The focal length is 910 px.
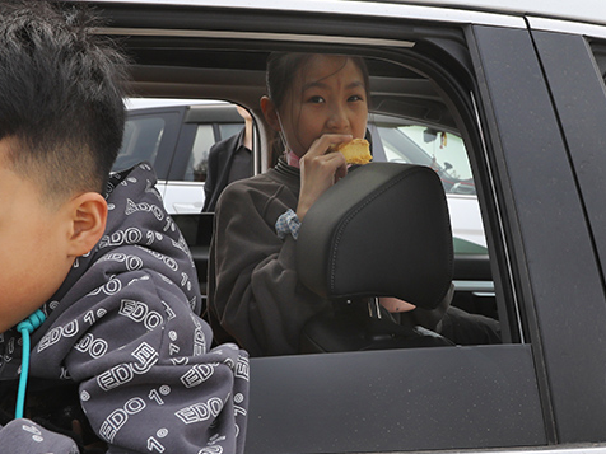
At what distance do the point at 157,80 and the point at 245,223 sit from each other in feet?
2.84

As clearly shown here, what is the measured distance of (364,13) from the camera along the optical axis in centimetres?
127

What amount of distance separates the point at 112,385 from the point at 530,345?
0.57 meters

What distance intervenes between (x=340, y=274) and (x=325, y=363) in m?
0.24

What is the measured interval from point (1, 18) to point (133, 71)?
1365 mm

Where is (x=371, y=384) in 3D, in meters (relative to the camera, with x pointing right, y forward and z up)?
(0.09, 1.20, -0.21)

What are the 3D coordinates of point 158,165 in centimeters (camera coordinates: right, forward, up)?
(-73, 475, 31)

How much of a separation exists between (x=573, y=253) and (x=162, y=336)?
22.6 inches

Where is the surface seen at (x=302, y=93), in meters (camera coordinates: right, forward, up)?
(0.00, 2.02, 0.30)

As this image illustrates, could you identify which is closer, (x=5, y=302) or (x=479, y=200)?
(x=5, y=302)

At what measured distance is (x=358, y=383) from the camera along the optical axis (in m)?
1.20

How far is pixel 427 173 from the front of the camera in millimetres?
1488

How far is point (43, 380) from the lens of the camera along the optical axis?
110 centimetres

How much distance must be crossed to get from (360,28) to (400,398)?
1.70 feet

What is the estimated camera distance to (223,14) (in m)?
1.25

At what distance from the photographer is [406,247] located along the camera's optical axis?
1.45 metres

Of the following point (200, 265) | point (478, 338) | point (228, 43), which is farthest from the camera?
point (200, 265)

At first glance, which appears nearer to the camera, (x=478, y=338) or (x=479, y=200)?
(x=479, y=200)

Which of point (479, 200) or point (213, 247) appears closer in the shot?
point (479, 200)

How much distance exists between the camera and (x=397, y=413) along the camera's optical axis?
1.18 m

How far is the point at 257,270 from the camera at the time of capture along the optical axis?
6.12 feet

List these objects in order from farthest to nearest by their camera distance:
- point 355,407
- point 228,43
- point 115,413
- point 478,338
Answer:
1. point 478,338
2. point 228,43
3. point 355,407
4. point 115,413

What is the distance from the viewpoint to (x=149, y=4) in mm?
1226
